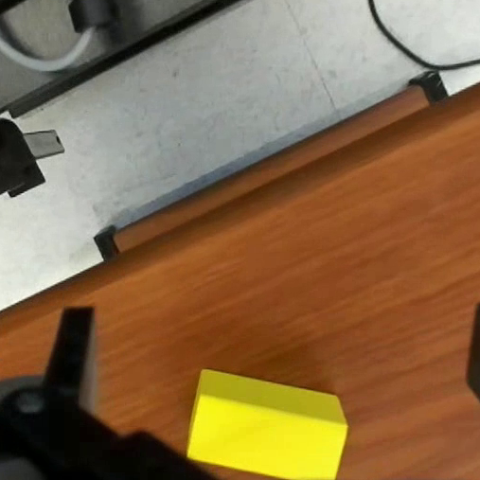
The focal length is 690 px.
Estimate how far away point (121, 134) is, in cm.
107.8
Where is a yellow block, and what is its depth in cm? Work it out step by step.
Position in the image: (269, 429)
Endpoints: (193, 413), (343, 443)
Span in the image = √((343 − 193)² + (443 − 413)²) = 153 px
Real span ≈ 6.5 cm
Distance = focal length × real span ÷ span in the image = 690 × 6.5 ÷ 153 = 29.3 cm
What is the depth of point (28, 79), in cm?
31.2
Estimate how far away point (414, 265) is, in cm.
29.7
